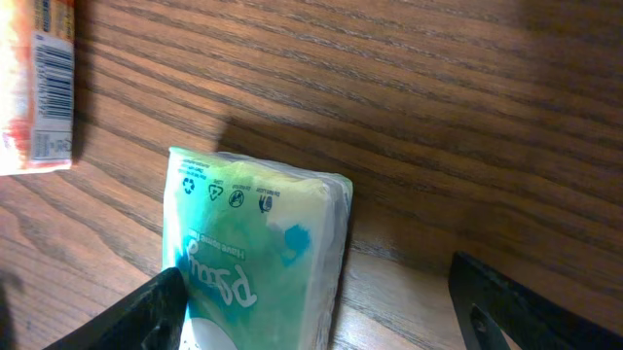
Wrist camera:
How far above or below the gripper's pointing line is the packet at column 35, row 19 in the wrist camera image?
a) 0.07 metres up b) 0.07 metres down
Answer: a
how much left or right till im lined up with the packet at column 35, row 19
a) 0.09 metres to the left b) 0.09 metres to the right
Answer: a
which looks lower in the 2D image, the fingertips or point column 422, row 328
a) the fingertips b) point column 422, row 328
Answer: b
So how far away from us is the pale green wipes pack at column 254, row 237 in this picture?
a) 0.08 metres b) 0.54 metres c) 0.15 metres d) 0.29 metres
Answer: a
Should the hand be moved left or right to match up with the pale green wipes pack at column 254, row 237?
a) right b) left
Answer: b
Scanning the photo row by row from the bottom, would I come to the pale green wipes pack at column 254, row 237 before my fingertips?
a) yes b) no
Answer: b
